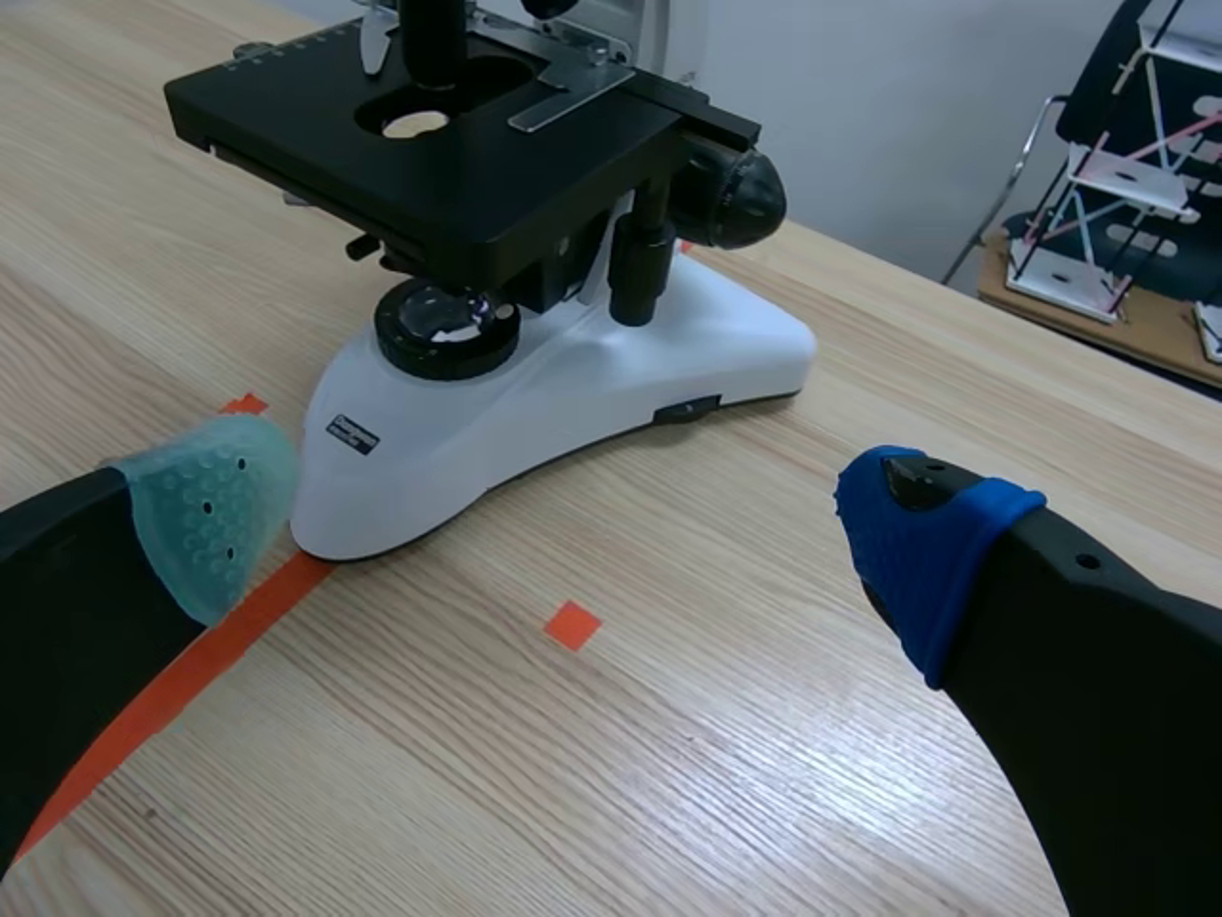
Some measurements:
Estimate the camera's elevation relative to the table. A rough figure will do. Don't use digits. thirty-one centimetres
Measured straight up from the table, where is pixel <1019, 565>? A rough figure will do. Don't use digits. twenty-four centimetres
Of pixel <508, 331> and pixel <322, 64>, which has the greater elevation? pixel <322, 64>
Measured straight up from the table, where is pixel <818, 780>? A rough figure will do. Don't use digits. zero centimetres
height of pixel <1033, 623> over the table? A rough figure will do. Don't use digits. twenty-four centimetres
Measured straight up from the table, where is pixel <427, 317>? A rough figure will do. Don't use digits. nine centimetres
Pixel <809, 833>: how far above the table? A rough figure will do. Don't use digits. zero centimetres
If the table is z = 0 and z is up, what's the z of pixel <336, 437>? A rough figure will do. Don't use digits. six centimetres
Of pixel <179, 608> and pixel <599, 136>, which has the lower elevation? pixel <599, 136>
